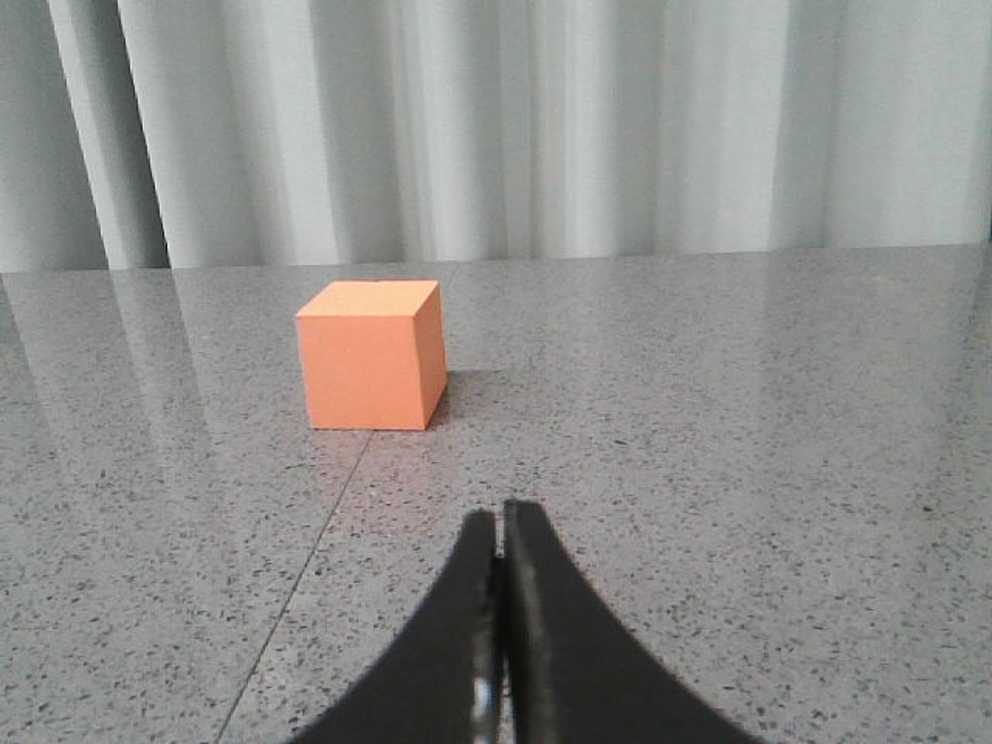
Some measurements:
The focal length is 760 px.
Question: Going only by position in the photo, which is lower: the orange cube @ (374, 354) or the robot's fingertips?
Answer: The robot's fingertips are lower in the photo.

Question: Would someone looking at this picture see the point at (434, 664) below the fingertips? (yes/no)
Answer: Yes.

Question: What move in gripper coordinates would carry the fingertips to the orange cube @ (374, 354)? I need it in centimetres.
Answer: The hand-frame displacement from the fingertips to the orange cube @ (374, 354) is 6.3 centimetres to the left, 6.1 centimetres down and 25.5 centimetres forward.

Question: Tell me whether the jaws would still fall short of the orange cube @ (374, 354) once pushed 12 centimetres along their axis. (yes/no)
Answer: Yes.

